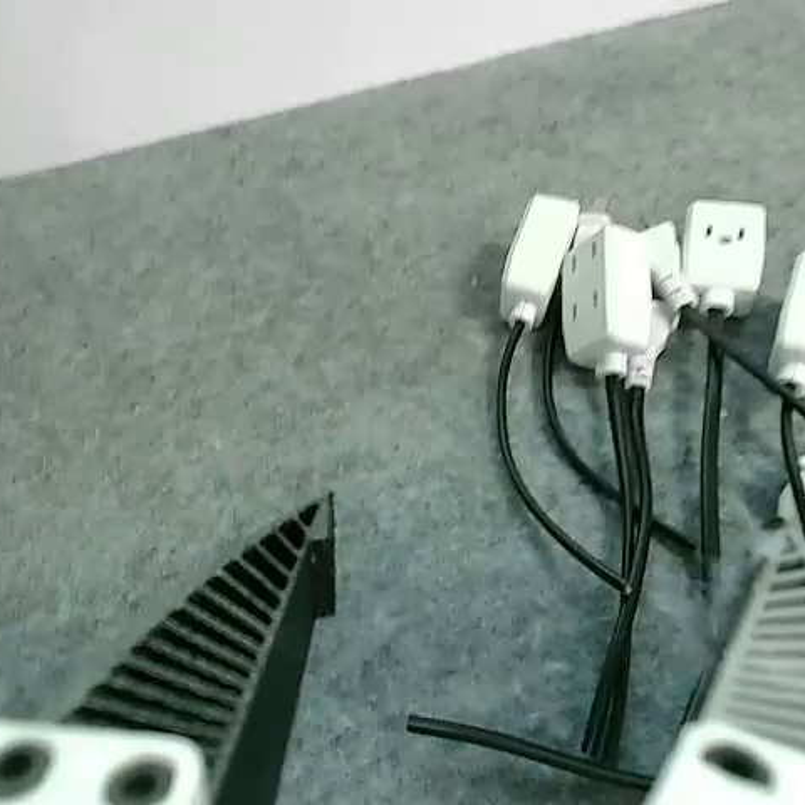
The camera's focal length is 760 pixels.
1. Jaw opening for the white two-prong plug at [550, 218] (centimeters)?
2
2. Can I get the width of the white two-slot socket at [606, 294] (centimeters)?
3
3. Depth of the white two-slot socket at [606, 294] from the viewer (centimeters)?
27
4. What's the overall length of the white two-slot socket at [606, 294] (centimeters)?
5
